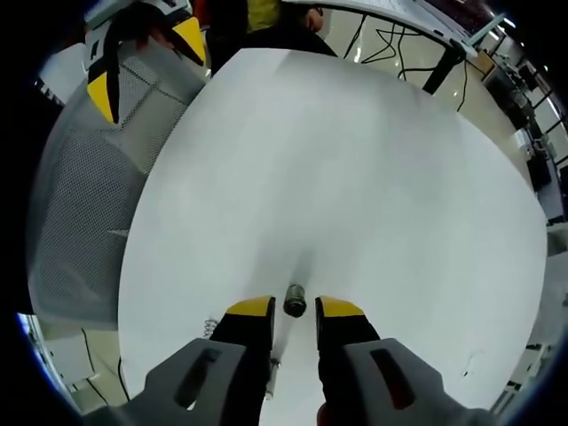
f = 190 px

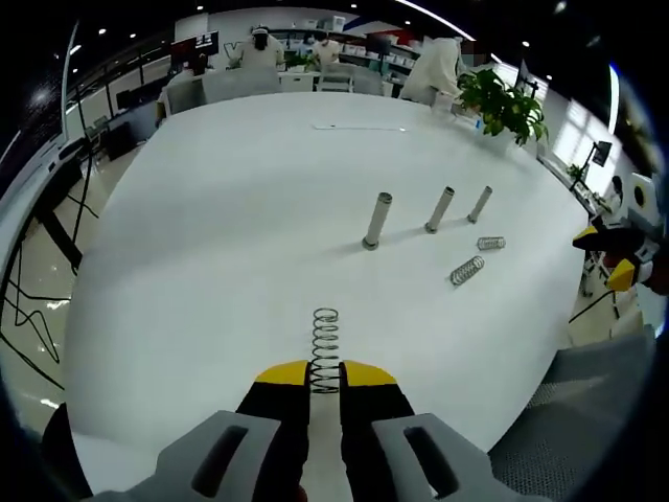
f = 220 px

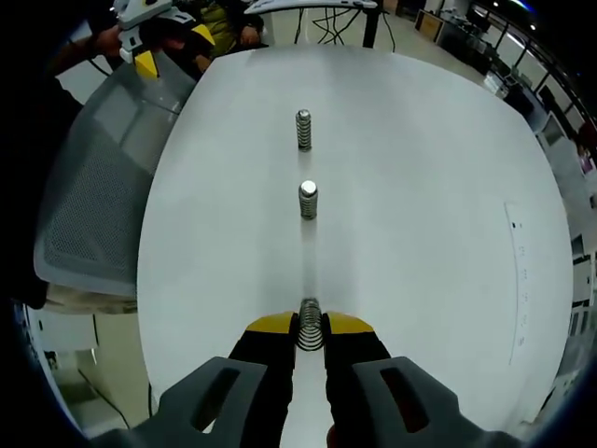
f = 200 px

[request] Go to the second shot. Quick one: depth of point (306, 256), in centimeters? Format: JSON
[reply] {"result_cm": 20.0}
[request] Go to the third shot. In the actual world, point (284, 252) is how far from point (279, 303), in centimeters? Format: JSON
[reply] {"result_cm": 5.1}
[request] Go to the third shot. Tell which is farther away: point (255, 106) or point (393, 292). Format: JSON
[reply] {"result": "point (255, 106)"}
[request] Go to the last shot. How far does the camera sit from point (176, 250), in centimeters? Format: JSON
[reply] {"result_cm": 19.5}
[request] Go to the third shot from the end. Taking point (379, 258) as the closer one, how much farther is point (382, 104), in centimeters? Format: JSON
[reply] {"result_cm": 4.3}
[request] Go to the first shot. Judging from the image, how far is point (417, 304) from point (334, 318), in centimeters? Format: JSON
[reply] {"result_cm": 15.6}
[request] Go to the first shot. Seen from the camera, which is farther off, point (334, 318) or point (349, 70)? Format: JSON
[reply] {"result": "point (349, 70)"}
